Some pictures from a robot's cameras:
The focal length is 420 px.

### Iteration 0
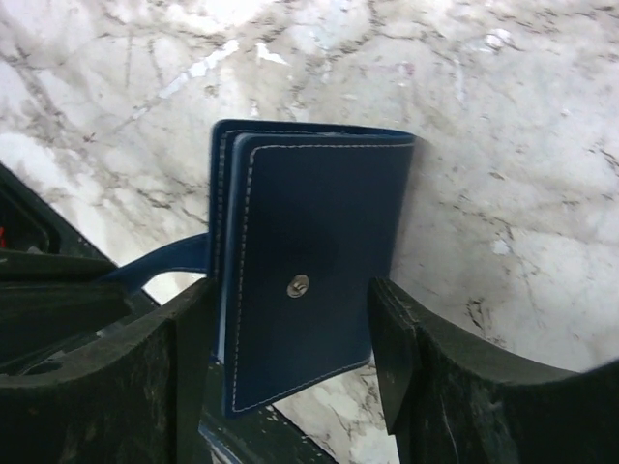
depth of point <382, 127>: 17.1 cm
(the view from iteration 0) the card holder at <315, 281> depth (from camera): 15.2 cm
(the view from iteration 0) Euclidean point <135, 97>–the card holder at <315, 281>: 17.1 cm

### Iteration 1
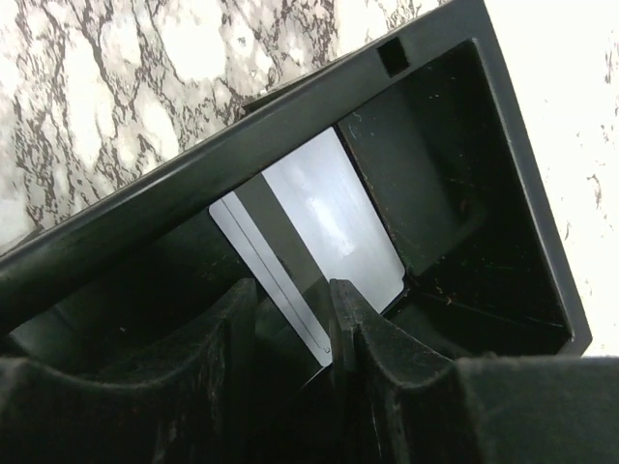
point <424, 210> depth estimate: 16.2 cm
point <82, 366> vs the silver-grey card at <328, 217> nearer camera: point <82, 366>
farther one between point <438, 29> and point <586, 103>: point <586, 103>
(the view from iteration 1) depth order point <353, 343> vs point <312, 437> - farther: point <312, 437>

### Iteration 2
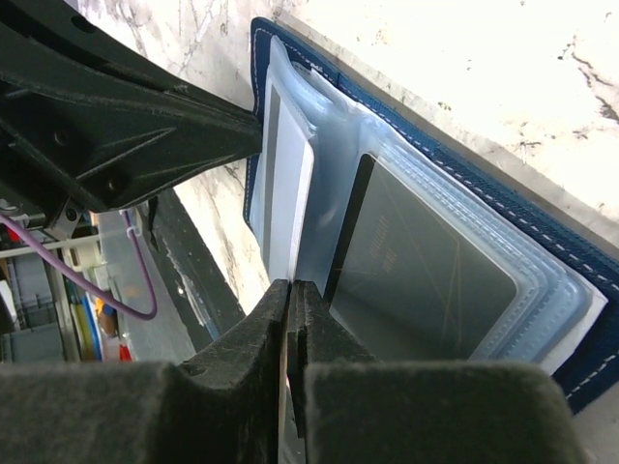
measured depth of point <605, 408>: 9.0 cm
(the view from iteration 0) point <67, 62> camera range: 27.3 cm
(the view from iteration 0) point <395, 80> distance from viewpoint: 16.4 cm

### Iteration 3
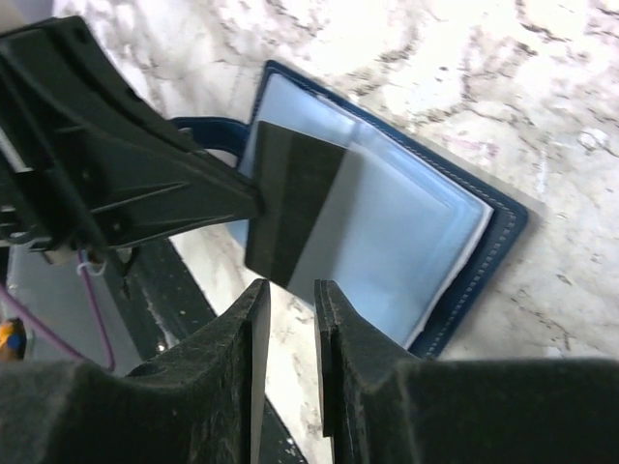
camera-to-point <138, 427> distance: 4.3 cm
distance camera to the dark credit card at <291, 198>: 20.3 cm
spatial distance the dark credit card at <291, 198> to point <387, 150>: 5.2 cm
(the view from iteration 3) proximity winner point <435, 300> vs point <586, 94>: point <586, 94>
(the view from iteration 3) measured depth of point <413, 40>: 17.5 cm
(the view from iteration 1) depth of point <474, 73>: 11.1 cm
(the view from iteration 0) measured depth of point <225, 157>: 12.6 cm
